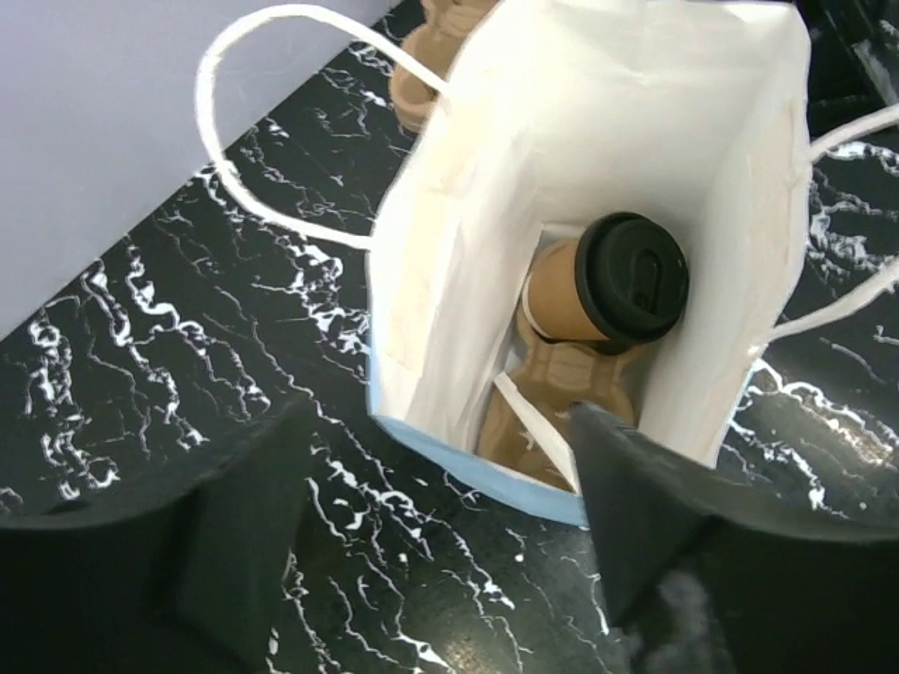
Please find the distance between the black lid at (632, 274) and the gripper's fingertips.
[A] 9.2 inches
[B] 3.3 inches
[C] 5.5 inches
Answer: A
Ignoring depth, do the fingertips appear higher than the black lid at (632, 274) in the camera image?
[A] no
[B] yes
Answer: A
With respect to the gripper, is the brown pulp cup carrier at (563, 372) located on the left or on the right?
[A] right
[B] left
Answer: A
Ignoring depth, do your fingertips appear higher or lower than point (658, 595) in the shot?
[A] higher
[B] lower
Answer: A
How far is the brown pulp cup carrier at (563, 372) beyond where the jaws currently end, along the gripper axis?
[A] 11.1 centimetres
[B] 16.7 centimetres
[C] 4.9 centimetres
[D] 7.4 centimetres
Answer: B
